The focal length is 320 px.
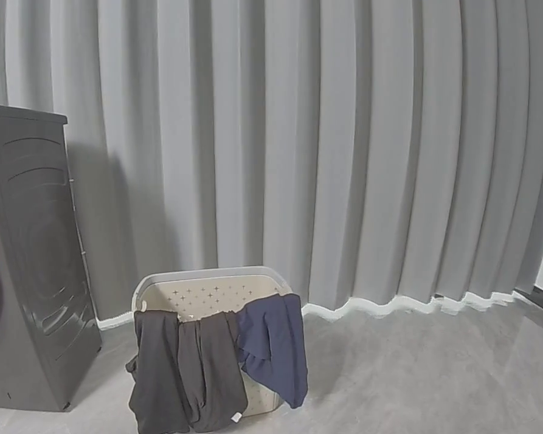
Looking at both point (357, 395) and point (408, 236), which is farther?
point (408, 236)

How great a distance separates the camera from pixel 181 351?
0.600 metres

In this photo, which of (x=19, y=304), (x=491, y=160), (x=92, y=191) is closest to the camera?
(x=19, y=304)

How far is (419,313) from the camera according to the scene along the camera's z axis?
1.342 meters

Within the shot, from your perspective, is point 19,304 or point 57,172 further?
point 57,172

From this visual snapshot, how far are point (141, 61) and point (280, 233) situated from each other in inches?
31.93

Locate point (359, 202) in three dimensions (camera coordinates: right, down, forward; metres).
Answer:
(0.349, -0.063, 1.264)

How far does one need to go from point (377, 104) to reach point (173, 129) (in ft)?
2.518

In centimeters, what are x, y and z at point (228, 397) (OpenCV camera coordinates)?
(-9.2, 39.6, 62.4)

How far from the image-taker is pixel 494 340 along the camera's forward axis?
3.639 feet

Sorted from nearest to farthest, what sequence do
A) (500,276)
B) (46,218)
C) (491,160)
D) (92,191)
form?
(46,218)
(92,191)
(491,160)
(500,276)

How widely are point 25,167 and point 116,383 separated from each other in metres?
0.689

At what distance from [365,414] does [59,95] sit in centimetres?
143.9

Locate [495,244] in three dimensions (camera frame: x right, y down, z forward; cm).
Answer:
(108.5, 8.3, 137.2)

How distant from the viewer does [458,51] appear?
1.144 metres

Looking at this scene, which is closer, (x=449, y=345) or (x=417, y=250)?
(x=449, y=345)

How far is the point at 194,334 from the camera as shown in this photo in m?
0.612

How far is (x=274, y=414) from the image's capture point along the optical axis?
748 mm

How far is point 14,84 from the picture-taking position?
96.1 centimetres

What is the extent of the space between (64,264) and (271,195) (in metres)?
0.762

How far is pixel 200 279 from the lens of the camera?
34.27 inches

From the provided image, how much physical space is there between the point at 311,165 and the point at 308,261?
0.382m

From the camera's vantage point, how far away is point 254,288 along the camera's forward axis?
0.911 metres
